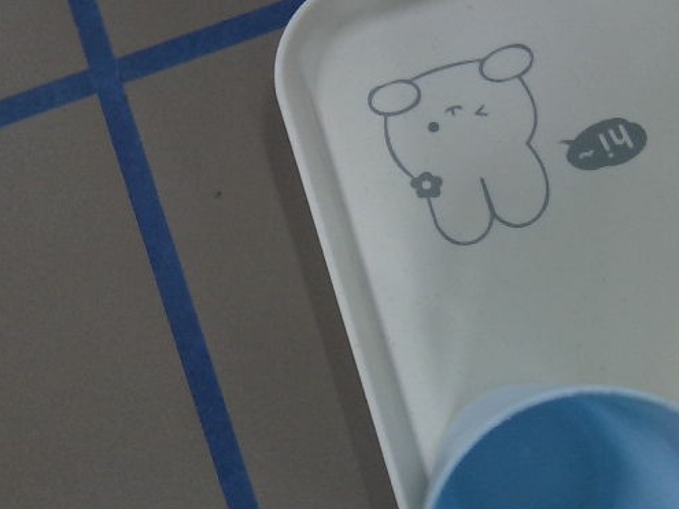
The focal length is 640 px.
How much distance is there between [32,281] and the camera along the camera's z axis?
0.231 metres

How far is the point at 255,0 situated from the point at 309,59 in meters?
0.032

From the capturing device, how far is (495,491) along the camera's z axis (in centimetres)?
20.9

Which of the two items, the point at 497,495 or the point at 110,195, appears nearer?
the point at 497,495

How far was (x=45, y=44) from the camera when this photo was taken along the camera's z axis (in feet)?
0.779

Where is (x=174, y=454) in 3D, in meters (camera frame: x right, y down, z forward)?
(-0.056, 0.068, 0.222)

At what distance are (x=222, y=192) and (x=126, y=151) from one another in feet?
0.125

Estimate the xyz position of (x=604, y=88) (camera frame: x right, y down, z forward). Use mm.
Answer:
(93, -58, 217)

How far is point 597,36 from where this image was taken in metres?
0.219

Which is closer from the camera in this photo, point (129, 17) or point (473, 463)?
point (473, 463)

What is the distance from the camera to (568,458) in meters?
0.207

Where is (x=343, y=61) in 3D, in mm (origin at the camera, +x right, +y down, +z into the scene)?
(2, -69, 226)

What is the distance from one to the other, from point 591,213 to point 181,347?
149 millimetres

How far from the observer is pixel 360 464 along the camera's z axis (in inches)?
8.50

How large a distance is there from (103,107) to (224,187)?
5.3cm

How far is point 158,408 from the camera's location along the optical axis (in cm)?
22.4

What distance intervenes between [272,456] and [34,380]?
0.285 ft

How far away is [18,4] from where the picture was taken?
240 millimetres

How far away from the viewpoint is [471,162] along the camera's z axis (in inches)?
8.63

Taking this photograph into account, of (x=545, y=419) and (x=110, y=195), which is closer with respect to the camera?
(x=545, y=419)

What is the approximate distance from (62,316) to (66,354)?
1.3 cm
